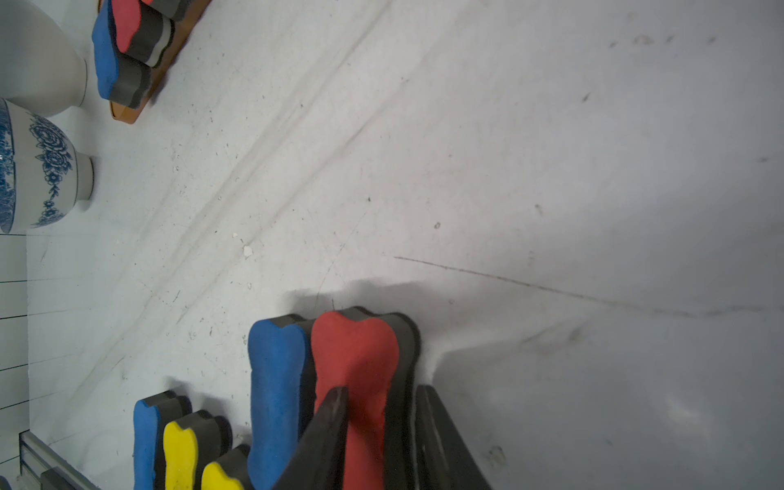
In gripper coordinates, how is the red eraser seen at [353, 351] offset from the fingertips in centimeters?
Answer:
left: 1.1 centimeters, up: 1.2 centimeters and forward: 1.0 centimeters
